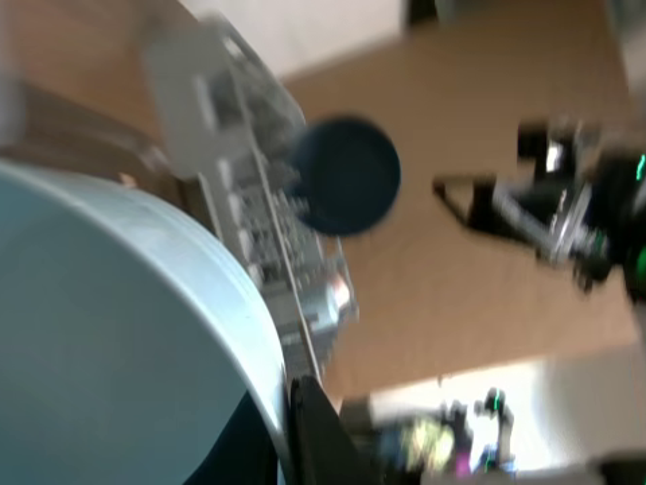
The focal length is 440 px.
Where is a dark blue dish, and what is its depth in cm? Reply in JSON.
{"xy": [347, 177], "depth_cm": 73.4}
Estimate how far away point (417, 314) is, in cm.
105.5
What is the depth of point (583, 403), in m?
2.21
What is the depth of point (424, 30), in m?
1.00
